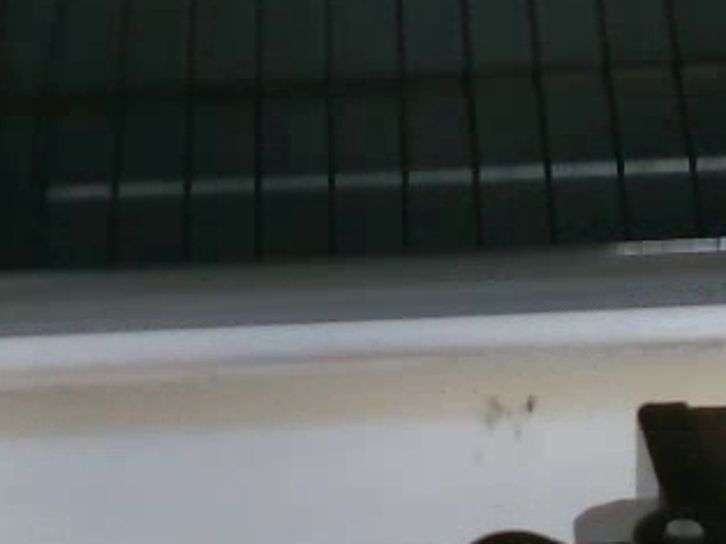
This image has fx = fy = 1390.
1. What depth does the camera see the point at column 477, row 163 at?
About 47.1 centimetres
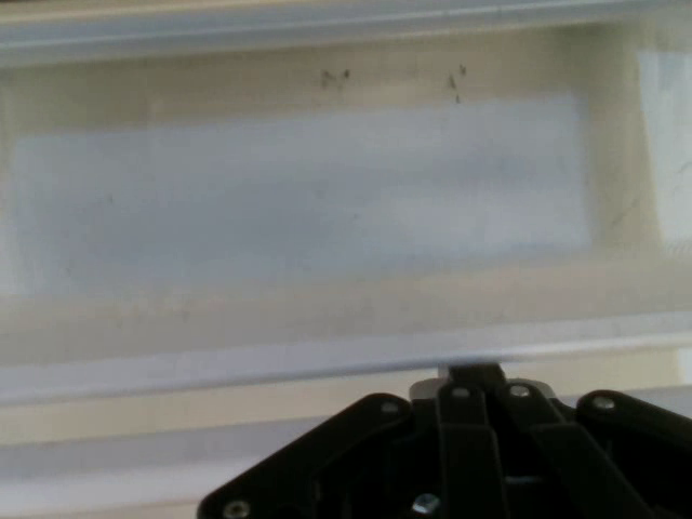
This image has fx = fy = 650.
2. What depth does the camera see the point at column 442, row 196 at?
About 37.1 centimetres
